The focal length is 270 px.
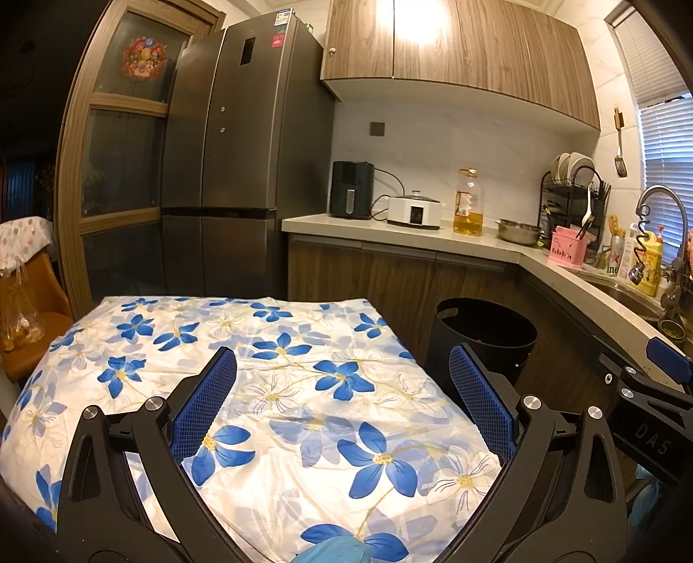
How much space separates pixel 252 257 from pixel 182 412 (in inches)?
40.38

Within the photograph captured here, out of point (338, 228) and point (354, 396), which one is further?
point (338, 228)

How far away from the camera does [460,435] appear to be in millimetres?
275

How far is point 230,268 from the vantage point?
1.07m

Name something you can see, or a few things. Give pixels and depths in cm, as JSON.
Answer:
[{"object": "floral-clothed bench", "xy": [260, 390], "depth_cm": 33.3}]

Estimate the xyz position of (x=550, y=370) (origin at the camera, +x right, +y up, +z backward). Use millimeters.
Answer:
(563, -258, -519)

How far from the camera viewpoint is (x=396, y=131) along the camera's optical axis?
1.36 m

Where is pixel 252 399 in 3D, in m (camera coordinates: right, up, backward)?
(-0.123, -0.167, -0.315)

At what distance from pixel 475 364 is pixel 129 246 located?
1.49 meters

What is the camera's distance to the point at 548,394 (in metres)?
0.49

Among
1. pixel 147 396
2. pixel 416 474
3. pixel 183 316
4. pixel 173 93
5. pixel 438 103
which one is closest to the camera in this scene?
pixel 416 474

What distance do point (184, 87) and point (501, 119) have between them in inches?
69.73

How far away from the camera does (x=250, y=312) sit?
55.4cm

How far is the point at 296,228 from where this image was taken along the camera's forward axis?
1.07m

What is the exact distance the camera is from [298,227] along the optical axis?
3.490 feet

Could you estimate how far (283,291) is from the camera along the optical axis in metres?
1.18

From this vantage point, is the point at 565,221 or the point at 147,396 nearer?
the point at 147,396

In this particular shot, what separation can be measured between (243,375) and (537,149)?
179.1cm
